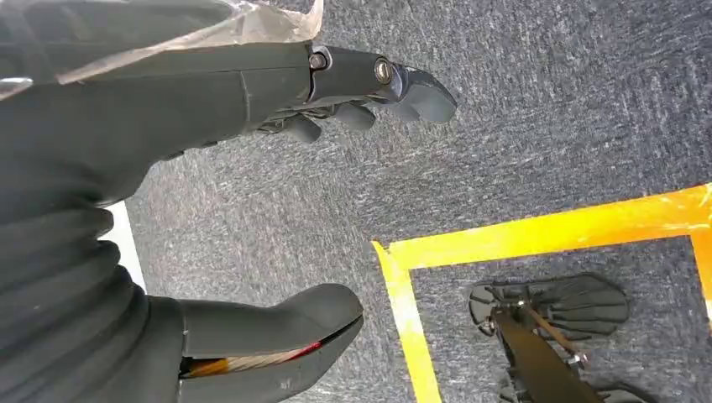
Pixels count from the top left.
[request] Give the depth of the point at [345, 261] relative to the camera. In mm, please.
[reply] 874 mm, roughly.
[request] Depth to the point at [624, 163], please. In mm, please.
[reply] 535 mm from the camera.
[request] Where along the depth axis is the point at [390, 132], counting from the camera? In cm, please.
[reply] Maybe 75 cm.
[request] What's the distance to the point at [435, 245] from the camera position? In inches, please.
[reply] The point at [435, 245] sits about 29 in away.
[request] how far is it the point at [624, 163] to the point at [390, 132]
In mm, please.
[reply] About 406 mm apart.
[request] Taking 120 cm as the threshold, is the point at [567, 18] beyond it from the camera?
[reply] no
